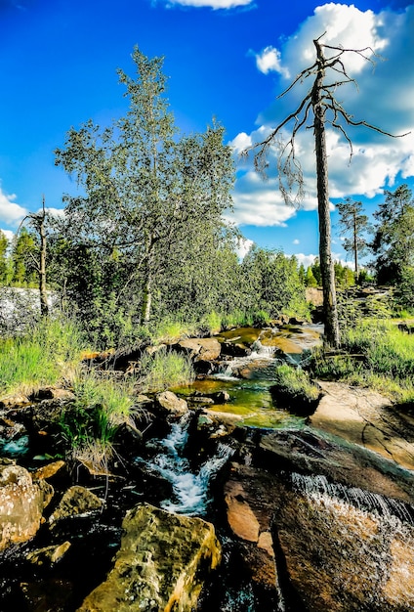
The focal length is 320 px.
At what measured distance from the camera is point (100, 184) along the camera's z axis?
34.6ft

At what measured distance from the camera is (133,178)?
10.9 m

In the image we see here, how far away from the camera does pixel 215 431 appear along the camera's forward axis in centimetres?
472

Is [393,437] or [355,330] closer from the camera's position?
[393,437]

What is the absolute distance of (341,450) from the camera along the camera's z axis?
4164 mm

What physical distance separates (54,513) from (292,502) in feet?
7.71

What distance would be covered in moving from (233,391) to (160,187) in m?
7.72

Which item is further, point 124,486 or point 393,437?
point 393,437

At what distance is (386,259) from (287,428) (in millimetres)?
35717

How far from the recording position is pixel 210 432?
470 cm

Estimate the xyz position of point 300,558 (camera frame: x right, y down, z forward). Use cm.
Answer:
(75, 203, 255)

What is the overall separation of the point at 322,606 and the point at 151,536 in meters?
1.27

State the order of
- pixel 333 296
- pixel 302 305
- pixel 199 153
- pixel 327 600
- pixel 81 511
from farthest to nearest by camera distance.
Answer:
pixel 302 305 > pixel 199 153 > pixel 333 296 > pixel 81 511 > pixel 327 600

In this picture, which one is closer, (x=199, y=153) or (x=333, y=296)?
(x=333, y=296)

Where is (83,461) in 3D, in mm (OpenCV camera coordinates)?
(-1478, 1863, 3789)

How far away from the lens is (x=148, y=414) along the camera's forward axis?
17.5 ft

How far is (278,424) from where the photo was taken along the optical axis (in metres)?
5.25

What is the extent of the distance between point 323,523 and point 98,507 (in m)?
2.23

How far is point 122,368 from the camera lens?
8.69 m

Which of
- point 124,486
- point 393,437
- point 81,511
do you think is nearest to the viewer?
point 81,511

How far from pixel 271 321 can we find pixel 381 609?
15885 millimetres

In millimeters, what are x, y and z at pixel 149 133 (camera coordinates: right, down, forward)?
(-2102, -6343, 11656)

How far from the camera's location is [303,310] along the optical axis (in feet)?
71.0
